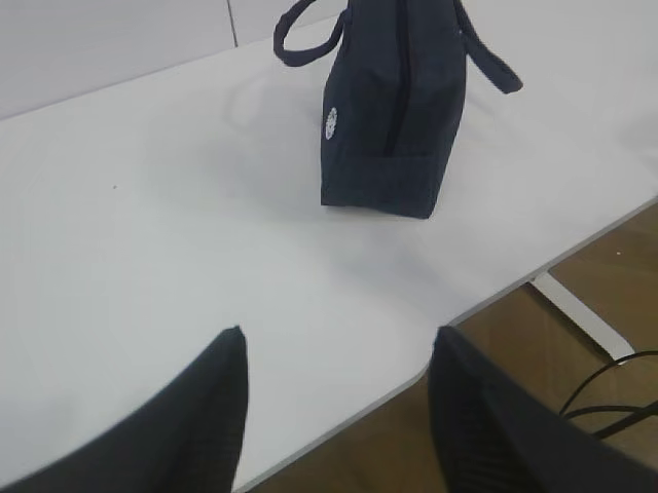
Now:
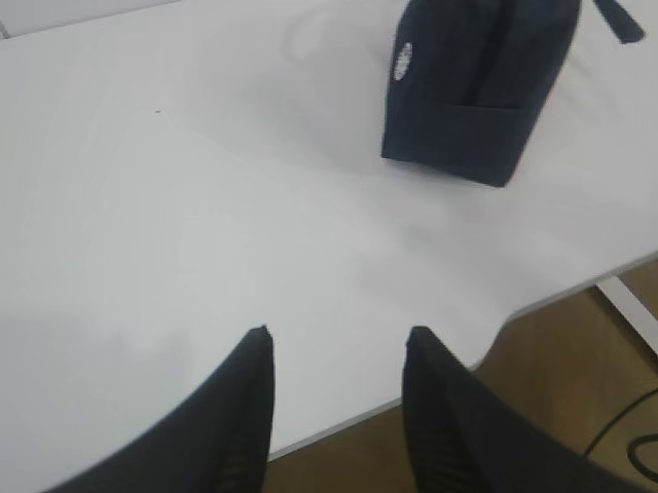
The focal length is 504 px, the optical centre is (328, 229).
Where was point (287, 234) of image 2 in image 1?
[245, 283]
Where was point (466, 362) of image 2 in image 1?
[411, 373]
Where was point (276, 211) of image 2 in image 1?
[233, 263]
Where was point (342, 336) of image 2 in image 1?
[304, 366]
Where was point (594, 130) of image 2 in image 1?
[498, 163]
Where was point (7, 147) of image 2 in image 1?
out of view
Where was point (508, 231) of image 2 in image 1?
[435, 257]
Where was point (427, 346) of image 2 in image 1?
on the gripper
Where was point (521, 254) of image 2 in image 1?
[448, 275]
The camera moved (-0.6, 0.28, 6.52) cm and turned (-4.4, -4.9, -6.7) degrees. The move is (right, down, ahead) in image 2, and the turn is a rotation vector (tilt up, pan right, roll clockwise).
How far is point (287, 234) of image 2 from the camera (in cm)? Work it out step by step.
Same point in image 1: (245, 283)
Lens distortion: small
Without the rotation = (245, 283) rotated by (4.4, 4.9, 6.7) degrees = (286, 236)
Shift in y = 236 - 234 = 2 px, too small to triangulate
Depth: about 46.7 cm
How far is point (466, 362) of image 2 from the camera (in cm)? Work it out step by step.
Same point in image 1: (411, 373)
Lens distortion: small
Without the rotation = (411, 373) rotated by (4.4, 4.9, 6.7) degrees = (439, 345)
Shift in x = 439 - 466 = -27 px
Pixels from centre = 439 - 328 = 111 px
Depth = (focal length * move right - pixels from centre * move ahead) / shift = (504 * (-0.6) - 111 * 6.52) / (-27) = (-302.4 - 723.72) / (-27) = -1026.12 / (-27) = 38.0 cm
